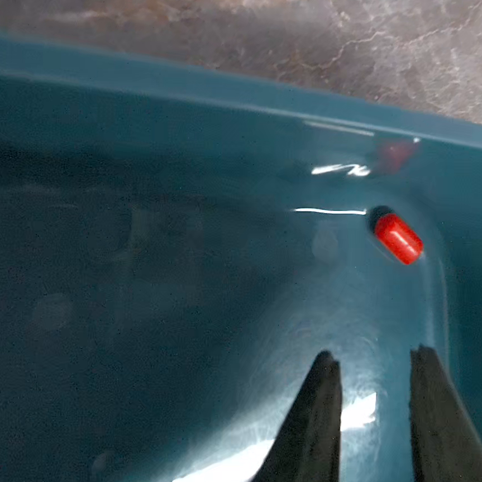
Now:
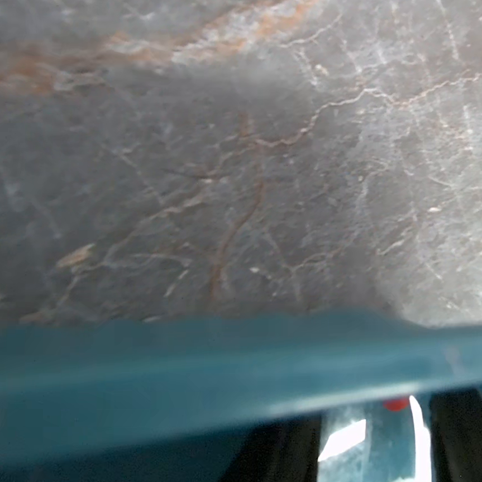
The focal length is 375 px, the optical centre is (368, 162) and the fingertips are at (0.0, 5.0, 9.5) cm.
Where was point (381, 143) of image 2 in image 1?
[390, 73]
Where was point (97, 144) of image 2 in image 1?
[197, 59]
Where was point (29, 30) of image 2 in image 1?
out of view
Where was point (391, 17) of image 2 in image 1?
out of view
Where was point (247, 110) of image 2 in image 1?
[294, 42]
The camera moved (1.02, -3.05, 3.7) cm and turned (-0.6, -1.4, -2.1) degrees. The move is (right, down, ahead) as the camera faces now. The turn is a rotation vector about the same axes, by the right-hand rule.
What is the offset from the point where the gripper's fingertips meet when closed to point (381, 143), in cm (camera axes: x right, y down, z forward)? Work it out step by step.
Match in image 1: (390, 73)
Lens distortion: small
Without the rotation = (390, 73) rotated by (0.6, 1.4, 2.1) degrees = (403, 70)
Shift in y = 70 − 143 = -73 px
Pixels from centre = 70 − 162 = -92 px
Depth = (focal length × move down − pixels from centre × move ahead) ÷ shift = (375 × (-3.05) − (-92) × 3.7) ÷ (-73) = (-1143.75 − (-340.4)) ÷ (-73) = -803.35 ÷ (-73) = 11.0 cm
Right of the camera = (x − centre x) × depth ÷ focal length = (381 − 368) × 11.0 ÷ 375 = 0.4 cm
Down from the camera = (y − centre y) × depth ÷ focal length = (143 − 162) × 11.0 ÷ 375 = -0.6 cm
Offset = (right, down, depth) − fingertips = (0.4, -0.6, 11.0) − (0.0, 5.0, 9.5) = (0.4, -5.6, 1.5) cm
Would the fingertips close on that exact spot? no
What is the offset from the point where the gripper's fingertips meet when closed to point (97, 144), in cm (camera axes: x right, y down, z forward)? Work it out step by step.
Match in image 1: (197, 59)
Lens distortion: small
Without the rotation = (197, 59) rotated by (0.6, 1.4, 2.1) degrees = (211, 50)
Shift in x = 211 − 97 = 114 px
Pixels from centre = 211 − 368 = -157 px
Depth = (focal length × move right − pixels from centre × move ahead) ÷ shift = (375 × 1.02 − (-157) × 3.7) ÷ 114 = (382.5 − (-580.9)) ÷ 114 = 963.4 ÷ 114 = 8.5 cm
Right of the camera = (x − centre x) × depth ÷ focal length = (97 − 368) × 8.5 ÷ 375 = -6.1 cm
Down from the camera = (y − centre y) × depth ÷ focal length = (144 − 162) × 8.5 ÷ 375 = -0.4 cm
Offset = (right, down, depth) − fingertips = (-6.1, -0.4, 8.5) − (0.0, 5.0, 9.5) = (-6.1, -5.4, -1.0) cm
Would the fingertips close on that exact spot? no
